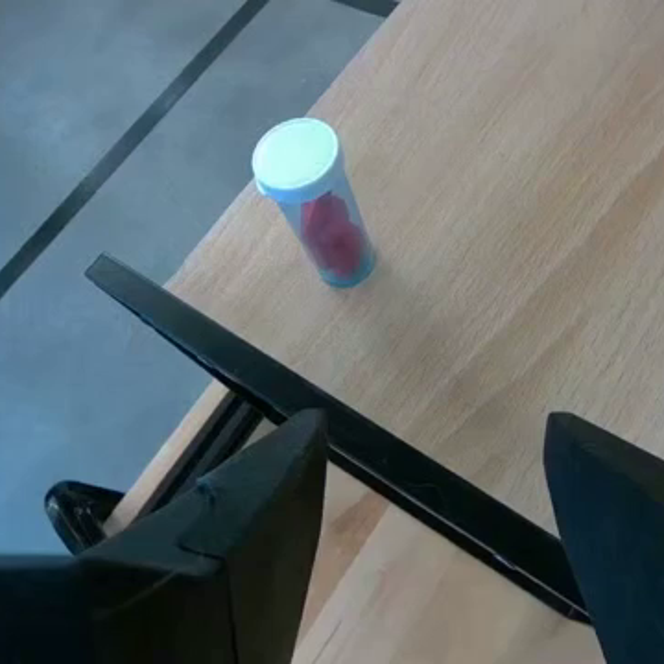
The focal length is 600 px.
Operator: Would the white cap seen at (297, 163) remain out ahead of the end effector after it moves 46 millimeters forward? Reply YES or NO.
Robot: YES
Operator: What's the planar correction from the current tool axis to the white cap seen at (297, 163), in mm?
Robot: left by 37 millimeters / up by 44 millimeters
